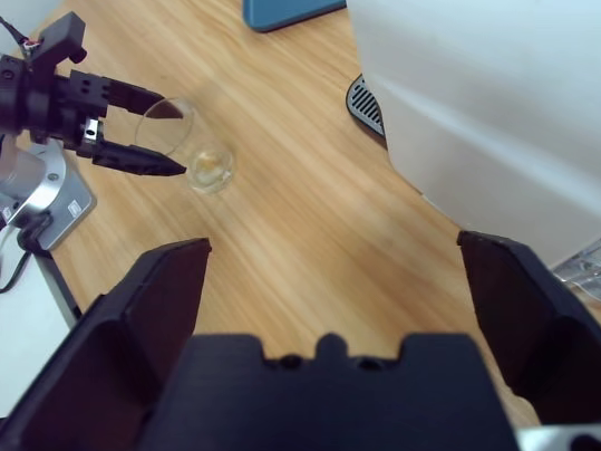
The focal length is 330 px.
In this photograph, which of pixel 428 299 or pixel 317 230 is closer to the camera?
pixel 428 299

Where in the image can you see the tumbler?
(192, 145)

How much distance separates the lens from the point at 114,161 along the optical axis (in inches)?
12.52

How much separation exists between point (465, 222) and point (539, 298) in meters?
0.235

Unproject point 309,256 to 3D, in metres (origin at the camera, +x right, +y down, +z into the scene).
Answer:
(0.010, 0.033, 0.351)

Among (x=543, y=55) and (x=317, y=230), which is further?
(x=317, y=230)

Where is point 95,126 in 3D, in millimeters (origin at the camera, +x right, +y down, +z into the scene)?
(-180, -86, 317)

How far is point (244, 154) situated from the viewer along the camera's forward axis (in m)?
0.425

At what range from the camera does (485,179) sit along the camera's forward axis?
8.35 inches

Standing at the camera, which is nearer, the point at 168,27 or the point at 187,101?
the point at 187,101

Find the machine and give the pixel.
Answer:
[522,84]

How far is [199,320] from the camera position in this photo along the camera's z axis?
0.369 m

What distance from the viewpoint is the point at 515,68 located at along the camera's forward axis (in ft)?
0.471

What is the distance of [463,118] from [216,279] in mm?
294

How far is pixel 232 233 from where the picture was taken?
39.3cm

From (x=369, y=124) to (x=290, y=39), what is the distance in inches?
7.66

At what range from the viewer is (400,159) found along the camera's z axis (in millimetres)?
309

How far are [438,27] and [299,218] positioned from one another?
234 millimetres

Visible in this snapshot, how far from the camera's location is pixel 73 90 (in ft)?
1.035
